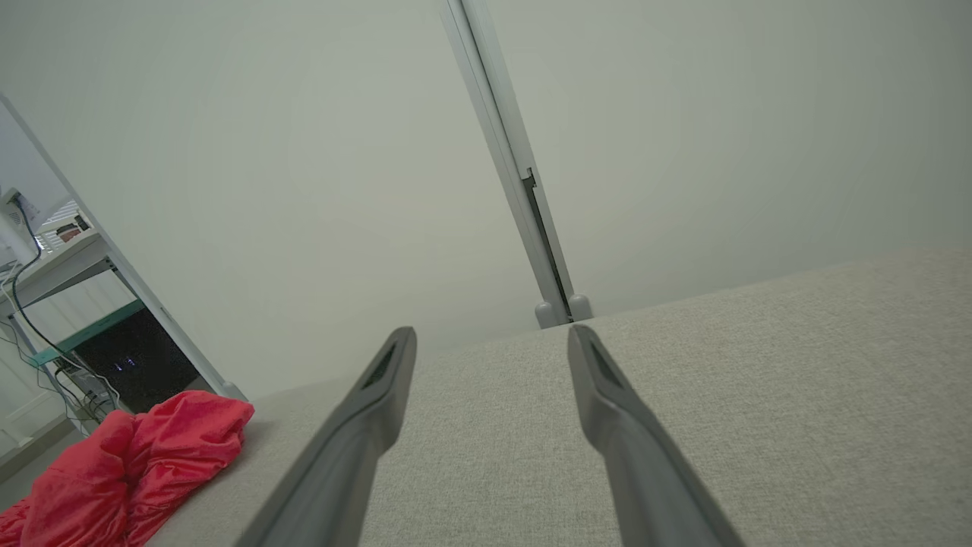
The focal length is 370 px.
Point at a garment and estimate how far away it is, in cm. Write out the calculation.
Location: (128, 455)
Endpoints: (89, 437), (167, 519)
Size in the image = sqrt((167 - 89)^2 + (519 - 437)^2) = 113 px
Physical size ≈ 11.0 cm
Depth = focal length * physical size / size in the image = 370 * 11.0 / 113 = 36.0 cm
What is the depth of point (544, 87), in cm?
58.1
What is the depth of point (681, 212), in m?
0.630
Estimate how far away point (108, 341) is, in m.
1.550
